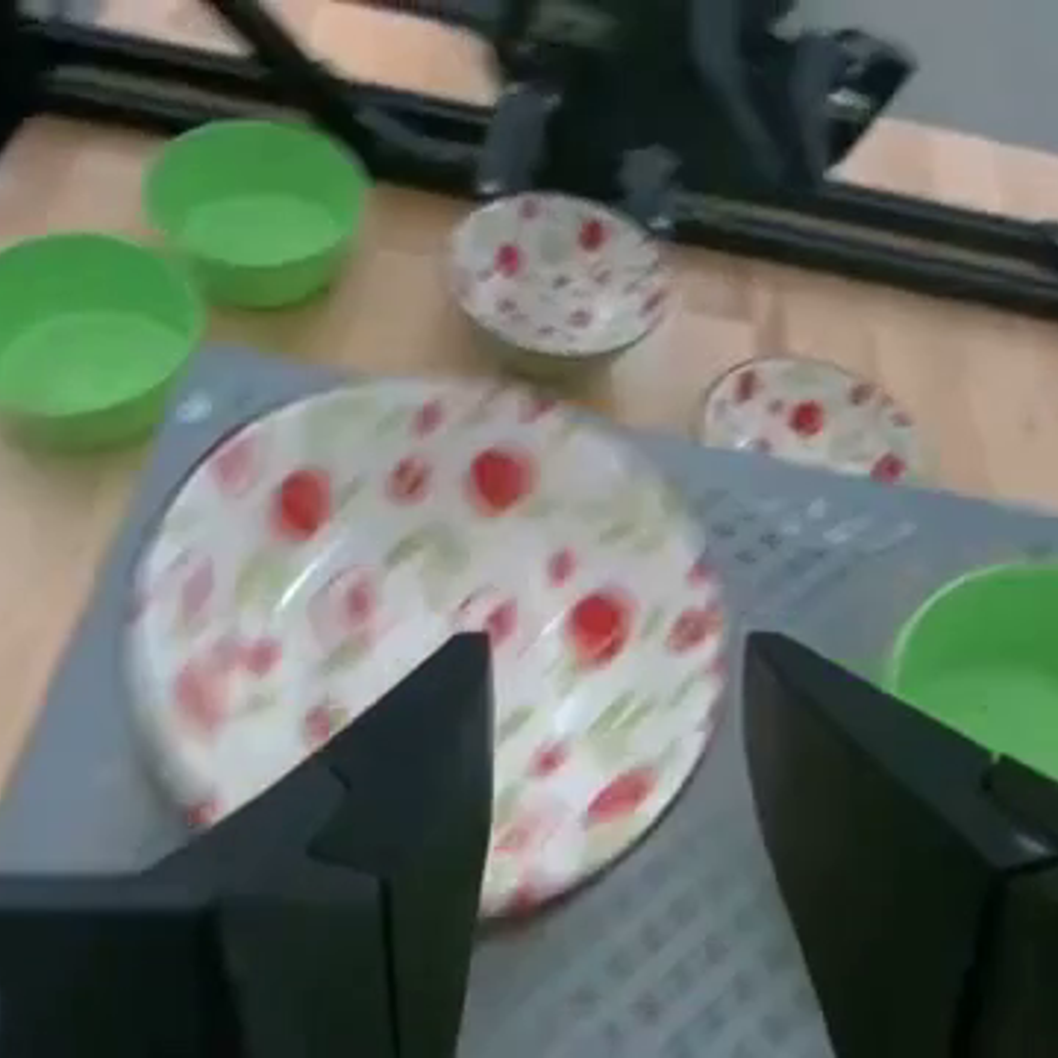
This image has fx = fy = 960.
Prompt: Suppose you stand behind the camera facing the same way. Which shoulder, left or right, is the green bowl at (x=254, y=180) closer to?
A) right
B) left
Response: B) left

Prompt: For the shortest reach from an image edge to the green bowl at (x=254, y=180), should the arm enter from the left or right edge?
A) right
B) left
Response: B) left

